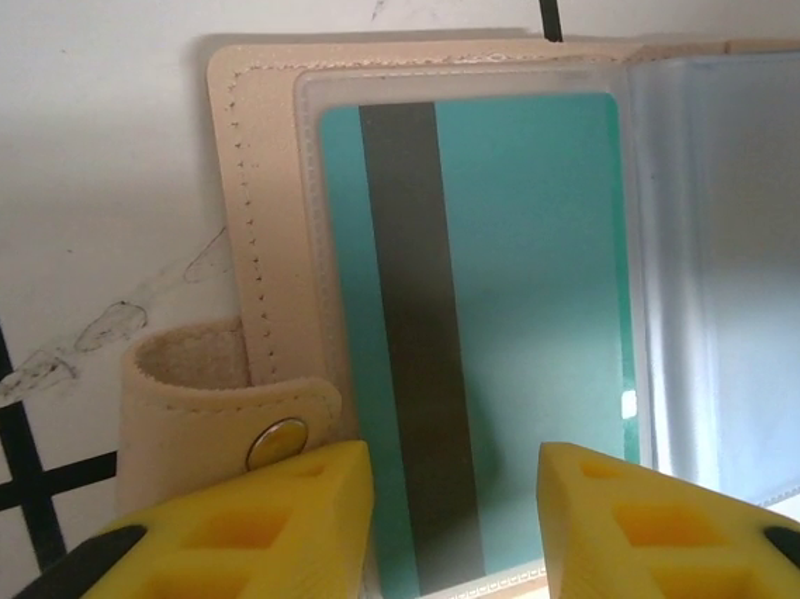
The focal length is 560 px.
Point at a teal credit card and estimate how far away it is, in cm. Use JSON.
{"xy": [478, 222], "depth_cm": 9.7}
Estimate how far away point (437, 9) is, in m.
0.10
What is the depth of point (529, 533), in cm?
10.4
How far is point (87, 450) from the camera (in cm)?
8.3
